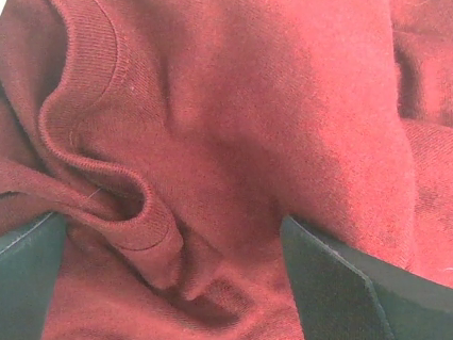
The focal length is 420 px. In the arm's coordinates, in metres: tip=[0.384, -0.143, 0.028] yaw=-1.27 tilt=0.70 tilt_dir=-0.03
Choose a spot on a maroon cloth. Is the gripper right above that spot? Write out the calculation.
Maroon cloth: at (207, 78)
Where the gripper would land: (168, 223)
Gap right in the picture: about 0.006 m
Gap up in the picture: about 0.050 m
Picture right, in the arm's axes = (cos(yaw), sin(yaw)) = (cos(-1.27), sin(-1.27)) = (0.296, -0.955)
Picture up, in the arm's axes = (-sin(yaw), cos(yaw)) = (0.955, 0.296)
Move = gap right * picture right + gap up * picture up = 0.006 * (0.296, -0.955) + 0.050 * (0.955, 0.296) = (0.050, 0.009) m
New position = tip + move = (0.384, -0.143) + (0.050, 0.009) = (0.434, -0.134) m
Distance to move = sqrt(0.050^2 + 0.009^2) = 0.051 m
Lined up (within 0.02 m)? 0.051 >= 0.02, so no
